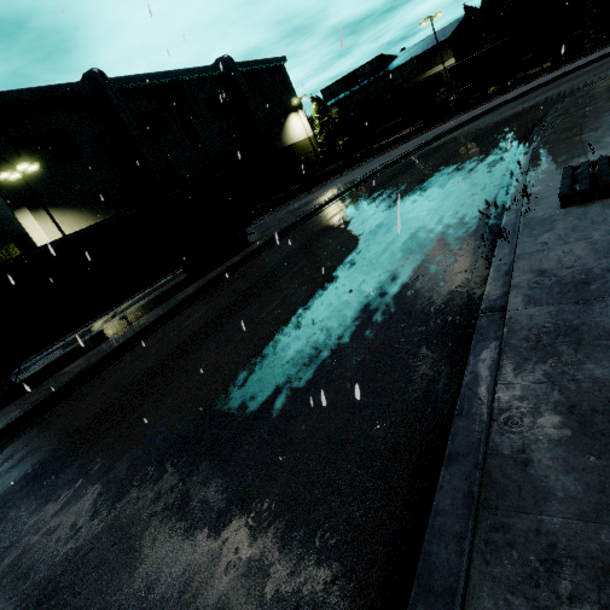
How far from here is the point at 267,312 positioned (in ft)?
32.4

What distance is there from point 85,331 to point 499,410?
20.3 m

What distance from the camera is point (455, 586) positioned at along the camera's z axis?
2.35m

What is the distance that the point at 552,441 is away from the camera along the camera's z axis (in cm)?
291

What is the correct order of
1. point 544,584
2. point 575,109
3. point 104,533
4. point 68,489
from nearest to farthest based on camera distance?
point 544,584 → point 104,533 → point 68,489 → point 575,109

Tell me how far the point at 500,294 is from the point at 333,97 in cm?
6289

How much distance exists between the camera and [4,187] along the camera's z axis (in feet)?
96.7

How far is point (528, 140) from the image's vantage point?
12755 millimetres

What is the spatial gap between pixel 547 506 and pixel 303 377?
3.98m

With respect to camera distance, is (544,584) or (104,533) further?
(104,533)

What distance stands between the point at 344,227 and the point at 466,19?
186 feet

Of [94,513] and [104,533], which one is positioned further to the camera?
[94,513]

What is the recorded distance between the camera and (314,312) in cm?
842

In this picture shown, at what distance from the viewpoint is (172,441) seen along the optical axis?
6.25m

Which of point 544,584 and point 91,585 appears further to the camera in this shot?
point 91,585

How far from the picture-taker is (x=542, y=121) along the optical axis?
576 inches

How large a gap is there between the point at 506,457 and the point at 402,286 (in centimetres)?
480

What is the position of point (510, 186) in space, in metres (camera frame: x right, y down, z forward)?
(5.43, -3.12, 9.89)

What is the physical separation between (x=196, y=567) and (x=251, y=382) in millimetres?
3222

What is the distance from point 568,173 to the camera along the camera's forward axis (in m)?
7.49

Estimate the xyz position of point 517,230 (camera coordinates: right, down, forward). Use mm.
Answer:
(3817, -1338, 6695)

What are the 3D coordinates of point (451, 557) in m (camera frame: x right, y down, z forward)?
(0.98, 1.69, 2.51)

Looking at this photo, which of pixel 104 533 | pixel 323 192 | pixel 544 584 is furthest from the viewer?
pixel 323 192
